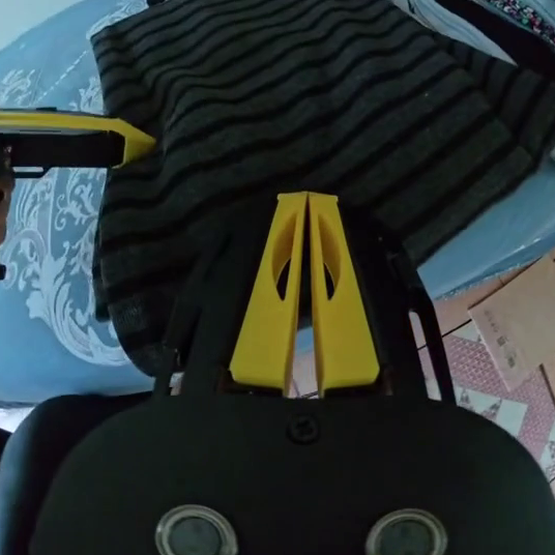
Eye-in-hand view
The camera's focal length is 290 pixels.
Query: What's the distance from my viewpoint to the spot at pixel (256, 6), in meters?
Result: 0.182 meters
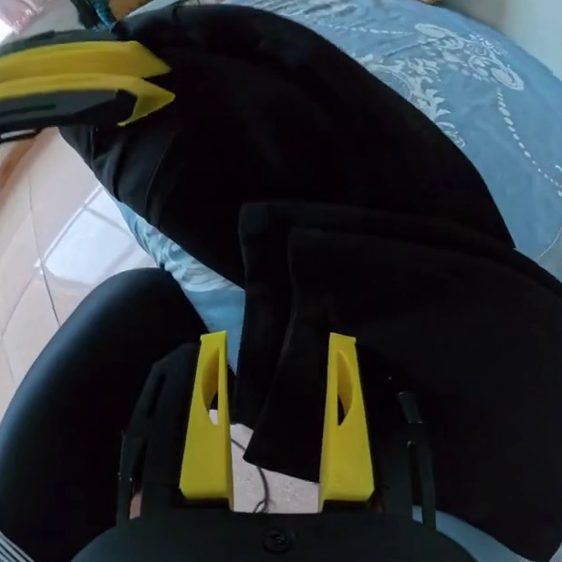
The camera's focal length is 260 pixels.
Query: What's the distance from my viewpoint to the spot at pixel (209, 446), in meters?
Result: 0.061 meters
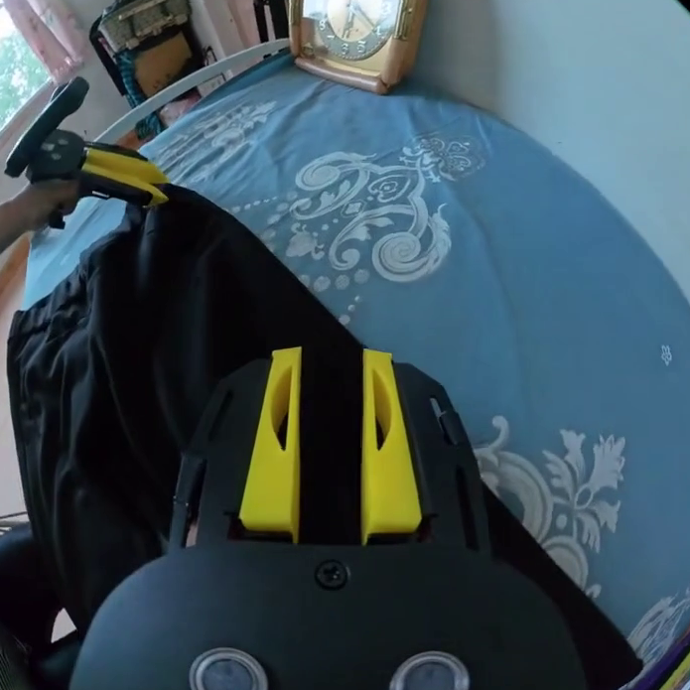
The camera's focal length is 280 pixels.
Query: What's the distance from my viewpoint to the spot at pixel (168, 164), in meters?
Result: 0.407 meters
